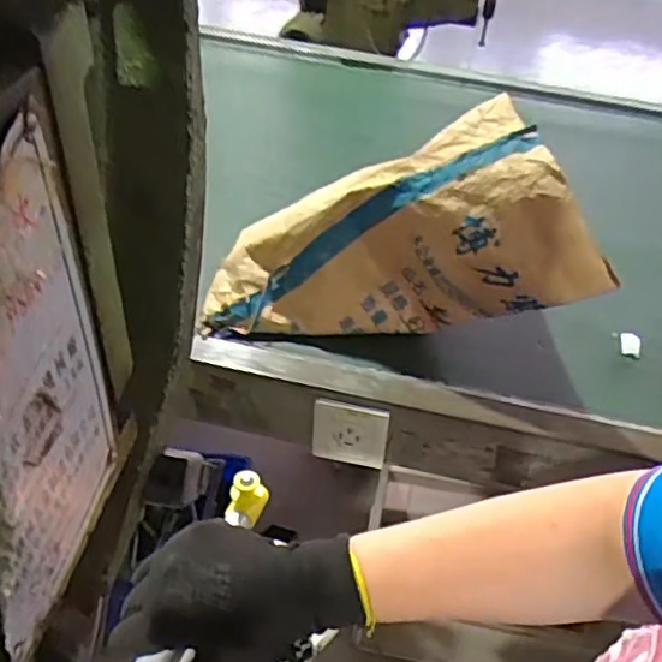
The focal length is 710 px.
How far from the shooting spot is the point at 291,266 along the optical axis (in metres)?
0.89

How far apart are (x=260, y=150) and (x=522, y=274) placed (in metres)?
0.66

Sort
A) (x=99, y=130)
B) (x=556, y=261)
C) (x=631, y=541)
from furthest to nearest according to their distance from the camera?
(x=556, y=261) → (x=631, y=541) → (x=99, y=130)

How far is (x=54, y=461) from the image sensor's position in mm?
173

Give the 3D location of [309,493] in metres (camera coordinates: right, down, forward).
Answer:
(-0.059, 0.442, 1.902)

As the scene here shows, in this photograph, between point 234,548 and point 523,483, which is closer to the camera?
point 234,548

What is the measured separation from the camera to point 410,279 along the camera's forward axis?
2.832ft

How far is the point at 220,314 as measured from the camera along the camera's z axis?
0.88 meters

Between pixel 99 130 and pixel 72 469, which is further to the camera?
pixel 99 130

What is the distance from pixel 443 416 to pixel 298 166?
0.65 meters

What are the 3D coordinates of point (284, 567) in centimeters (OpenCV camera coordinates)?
(-2.7, 13.7, 39.9)

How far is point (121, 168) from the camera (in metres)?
0.24

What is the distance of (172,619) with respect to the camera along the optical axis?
36.8cm

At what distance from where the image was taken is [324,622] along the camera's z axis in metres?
0.39

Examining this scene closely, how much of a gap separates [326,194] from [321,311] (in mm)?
139

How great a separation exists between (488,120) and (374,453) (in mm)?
417

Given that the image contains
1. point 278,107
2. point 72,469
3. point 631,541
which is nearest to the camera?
point 72,469

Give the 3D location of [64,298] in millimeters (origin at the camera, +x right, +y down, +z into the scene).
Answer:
(-61, -7, 168)

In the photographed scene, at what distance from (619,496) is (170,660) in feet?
0.86

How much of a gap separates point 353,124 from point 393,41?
5.105 feet

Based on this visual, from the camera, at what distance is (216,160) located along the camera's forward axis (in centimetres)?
123.4

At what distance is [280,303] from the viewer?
891 mm

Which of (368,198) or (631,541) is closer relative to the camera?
(631,541)
